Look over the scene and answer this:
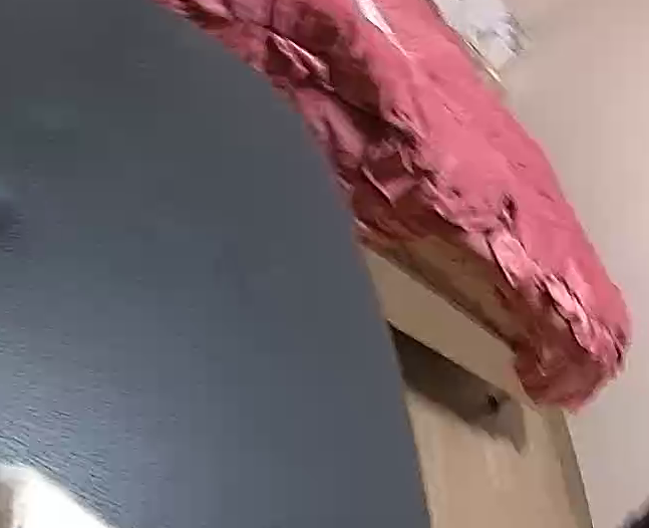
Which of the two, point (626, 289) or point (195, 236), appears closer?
point (195, 236)

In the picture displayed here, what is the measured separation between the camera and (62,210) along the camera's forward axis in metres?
0.20

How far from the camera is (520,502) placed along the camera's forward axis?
1717 millimetres

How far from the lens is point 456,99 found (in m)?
1.24

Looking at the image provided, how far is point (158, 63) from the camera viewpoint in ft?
1.07

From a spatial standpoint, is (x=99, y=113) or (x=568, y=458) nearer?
(x=99, y=113)

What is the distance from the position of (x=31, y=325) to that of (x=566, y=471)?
96.04 inches

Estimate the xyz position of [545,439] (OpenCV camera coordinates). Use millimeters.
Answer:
(869, 601, 2180)

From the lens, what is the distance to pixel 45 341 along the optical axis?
0.545 ft

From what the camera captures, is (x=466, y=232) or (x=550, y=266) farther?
(x=550, y=266)

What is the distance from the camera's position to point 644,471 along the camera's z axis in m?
2.01

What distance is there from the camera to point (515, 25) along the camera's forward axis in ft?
9.90

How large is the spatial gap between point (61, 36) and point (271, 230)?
0.465 ft

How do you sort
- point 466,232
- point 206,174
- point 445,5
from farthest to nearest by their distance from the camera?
point 445,5 → point 466,232 → point 206,174

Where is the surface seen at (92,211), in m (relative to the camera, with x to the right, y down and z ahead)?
(-0.083, -0.021, 0.215)

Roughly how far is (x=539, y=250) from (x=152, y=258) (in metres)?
1.19

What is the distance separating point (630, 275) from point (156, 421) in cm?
251.8

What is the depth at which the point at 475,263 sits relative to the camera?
1.12 meters

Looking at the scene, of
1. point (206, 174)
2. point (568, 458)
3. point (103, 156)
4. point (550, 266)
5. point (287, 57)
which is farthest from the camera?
point (568, 458)

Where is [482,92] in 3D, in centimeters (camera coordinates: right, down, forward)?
(43.2, -44.6, 153.9)

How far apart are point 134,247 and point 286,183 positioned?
0.466 feet

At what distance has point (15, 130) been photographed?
0.682ft

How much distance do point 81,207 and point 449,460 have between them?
4.613 ft
